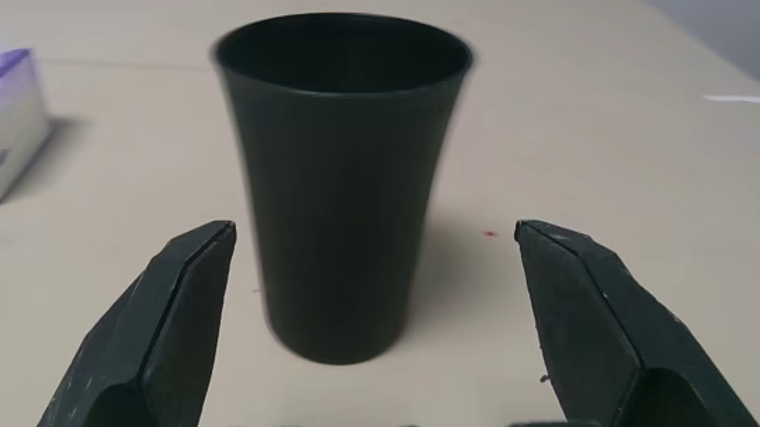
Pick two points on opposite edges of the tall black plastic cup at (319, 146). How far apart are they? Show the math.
Physical span ≈ 12.8 cm
Opposite edges: (272, 327), (354, 15)
Span in pixels = sqrt((354 - 272)^2 + (327 - 15)^2) = 323 px
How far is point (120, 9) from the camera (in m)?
0.672
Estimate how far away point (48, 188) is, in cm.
32.4
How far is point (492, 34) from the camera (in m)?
0.597
